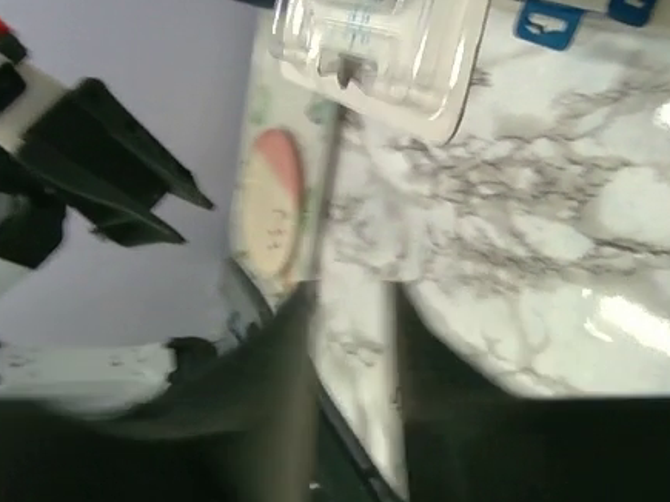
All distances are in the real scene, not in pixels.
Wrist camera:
Q: Point column 442, row 123 is how far from point column 133, row 97?
A: 887 mm
Q: I'd like the distance from the camera to point column 133, row 97.
A: 920 mm
Q: How far does point column 293, row 441 lie from the point of view of this shot?
A: 117 mm
Q: Does point column 442, row 123 fall at a range of less than 200 mm from the camera? Yes or no?
A: Yes
Q: Which object lies further away from the lens, point column 194, row 257 or point column 39, row 261?
A: Point column 194, row 257
Q: distance between point column 8, row 165 and point column 39, row 261?
A: 110 mm
Q: How much distance lies between point column 65, row 62 and point column 293, row 441, point to point?
A: 891 mm
Q: How far away does point column 65, row 62 sit from the point where this was shot?
A: 866 mm
